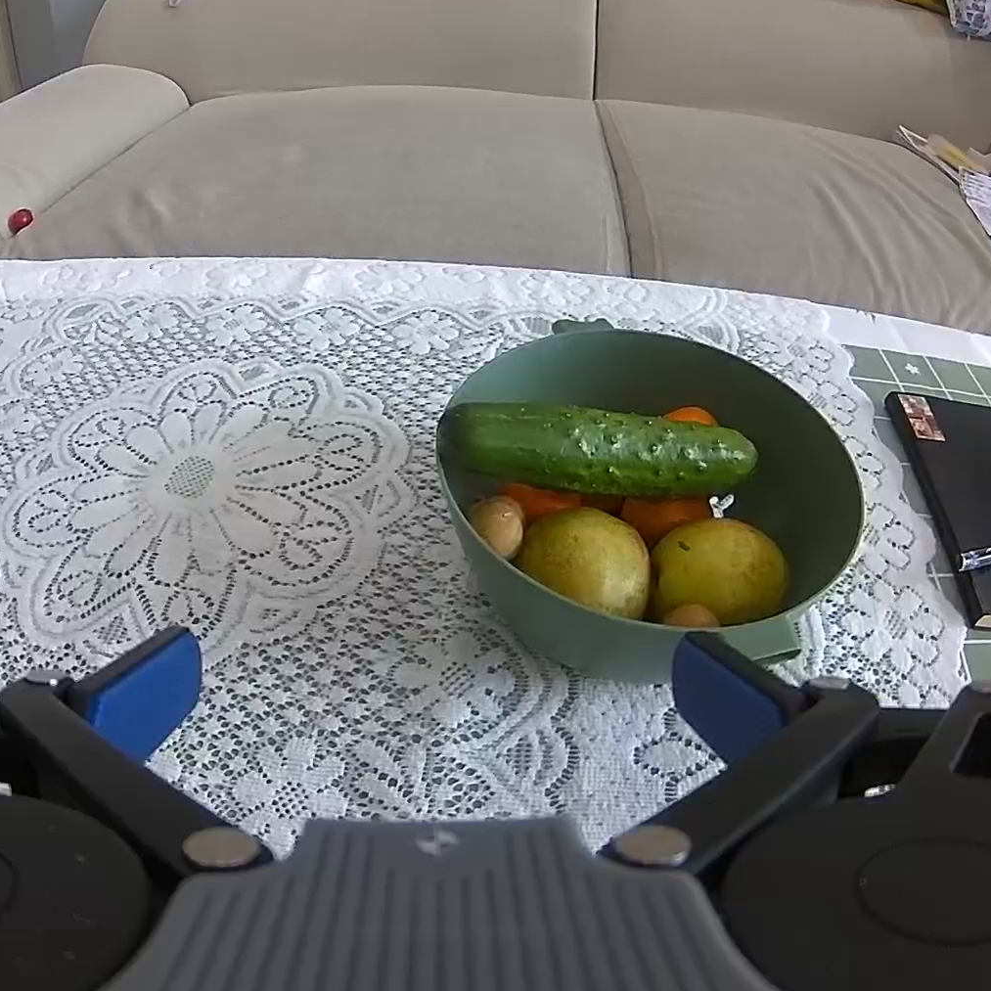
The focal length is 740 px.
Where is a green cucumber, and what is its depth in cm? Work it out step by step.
Position in the image: (545, 444)
Edges: (591, 493), (602, 410)
Apparent span = sqrt((602 - 591)^2 + (493 - 410)^2) = 84 px
True span: about 3.7 cm
Distance = focal length * true span / apparent span = 740 * 3.7 / 84 = 32.6 cm
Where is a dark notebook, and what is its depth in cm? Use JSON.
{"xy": [985, 467], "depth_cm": 39.9}
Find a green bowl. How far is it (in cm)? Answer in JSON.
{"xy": [800, 497], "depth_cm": 33.7}
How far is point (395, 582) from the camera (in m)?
0.365
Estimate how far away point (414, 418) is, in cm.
46.2
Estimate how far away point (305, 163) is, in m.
0.809
